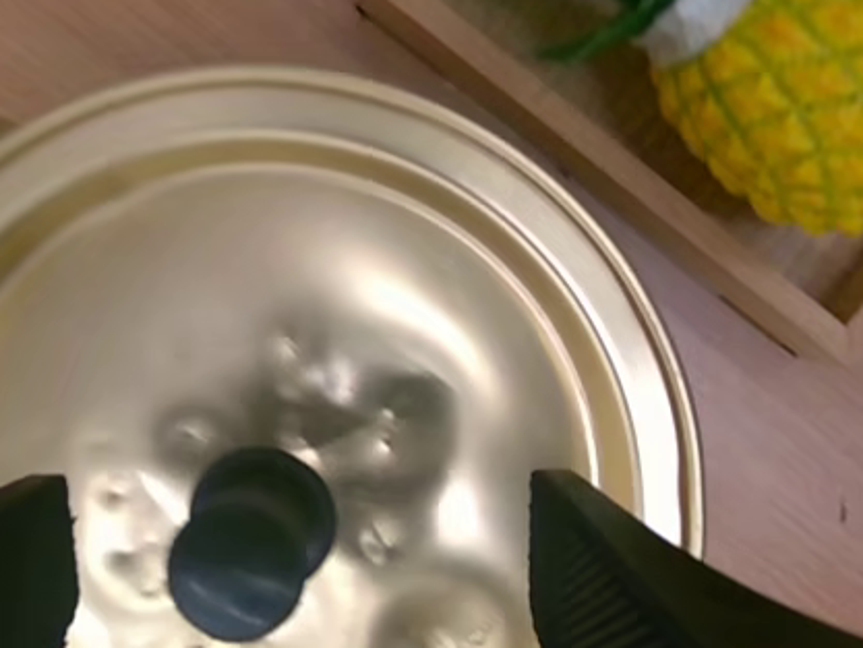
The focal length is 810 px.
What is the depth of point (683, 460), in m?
0.156
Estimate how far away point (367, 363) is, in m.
0.152
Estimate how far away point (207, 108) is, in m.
0.147
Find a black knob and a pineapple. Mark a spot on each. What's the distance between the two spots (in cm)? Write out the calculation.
Black knob: pixel (249, 543), depth ≈ 12.4 cm
Pineapple: pixel (826, 77), depth ≈ 16.0 cm
Gap in the image plane ≈ 13.7 cm
Depth gap = 16.0 - 12.4 = 3.6 cm
Straight-line distance = √(gap in the image plane² + depth gap²) = √(13.7² + 3.6²) = 14.2 cm
